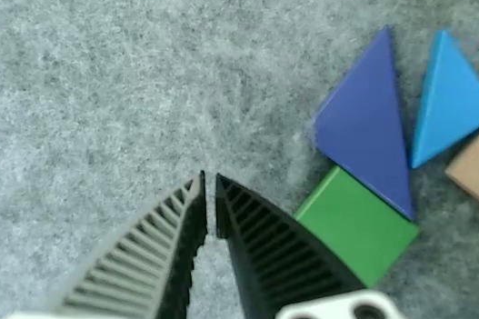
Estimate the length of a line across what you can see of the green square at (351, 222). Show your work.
Actual size ~ 3.5 cm
Opposite edges: (314, 190), (396, 260)
Apparent size = sqrt((396 - 314)**2 + (260 - 190)**2) = 108 px
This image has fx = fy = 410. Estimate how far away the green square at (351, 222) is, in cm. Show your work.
Depth = focal length * actual size / apparent size = 410 * 3.5 / 108 = 13.3 cm
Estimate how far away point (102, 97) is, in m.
0.16
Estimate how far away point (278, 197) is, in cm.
15.1
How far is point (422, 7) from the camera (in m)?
0.14
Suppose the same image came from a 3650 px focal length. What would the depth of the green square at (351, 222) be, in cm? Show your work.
Depth = focal length * actual size / apparent size = 3650 * 3.5 / 108 = 118.3 cm
